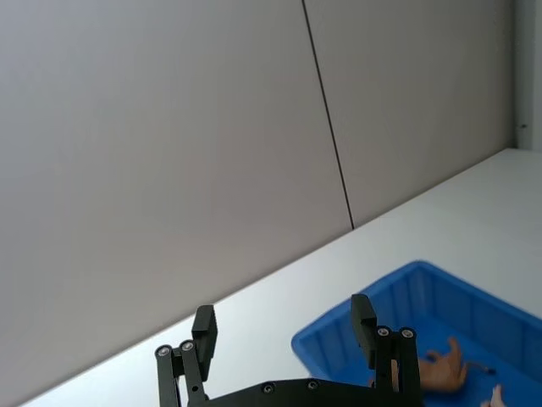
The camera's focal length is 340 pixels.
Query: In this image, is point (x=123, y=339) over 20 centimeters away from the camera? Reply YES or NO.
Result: YES
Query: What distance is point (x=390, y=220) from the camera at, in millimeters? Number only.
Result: 595
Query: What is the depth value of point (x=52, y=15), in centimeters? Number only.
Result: 35.9
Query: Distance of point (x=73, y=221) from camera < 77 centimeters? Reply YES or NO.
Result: YES
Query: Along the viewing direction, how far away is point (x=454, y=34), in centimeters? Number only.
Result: 59.4
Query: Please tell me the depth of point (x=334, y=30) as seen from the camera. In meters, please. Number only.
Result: 0.501
